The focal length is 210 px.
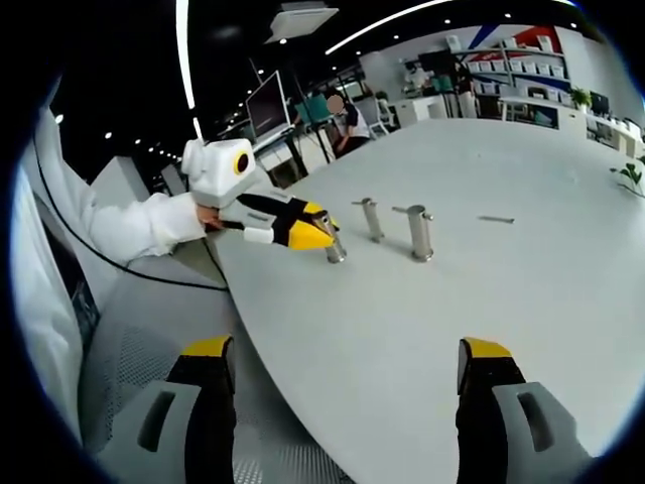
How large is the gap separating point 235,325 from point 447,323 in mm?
274

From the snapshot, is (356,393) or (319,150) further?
(319,150)

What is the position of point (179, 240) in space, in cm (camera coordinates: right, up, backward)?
(-21.1, 0.9, -23.7)

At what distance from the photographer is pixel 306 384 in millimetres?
166

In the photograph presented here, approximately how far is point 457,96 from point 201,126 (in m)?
5.170

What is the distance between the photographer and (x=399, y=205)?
34.5cm

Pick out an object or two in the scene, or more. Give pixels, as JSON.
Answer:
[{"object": "ceiling light strip", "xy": [182, 41]}]

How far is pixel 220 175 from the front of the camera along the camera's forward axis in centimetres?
18.9

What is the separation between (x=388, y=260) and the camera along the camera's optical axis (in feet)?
0.838

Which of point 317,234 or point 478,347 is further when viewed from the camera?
point 317,234

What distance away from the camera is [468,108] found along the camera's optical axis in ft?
8.952

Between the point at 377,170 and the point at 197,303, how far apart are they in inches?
19.07

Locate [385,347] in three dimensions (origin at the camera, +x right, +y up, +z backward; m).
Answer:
(0.045, -0.089, -0.172)

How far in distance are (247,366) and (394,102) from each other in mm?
3942

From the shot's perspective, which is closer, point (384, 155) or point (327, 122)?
point (384, 155)

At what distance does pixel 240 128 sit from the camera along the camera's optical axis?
3.791 meters

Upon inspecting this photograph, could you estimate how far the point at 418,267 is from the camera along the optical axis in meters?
0.229

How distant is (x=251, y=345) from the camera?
236mm
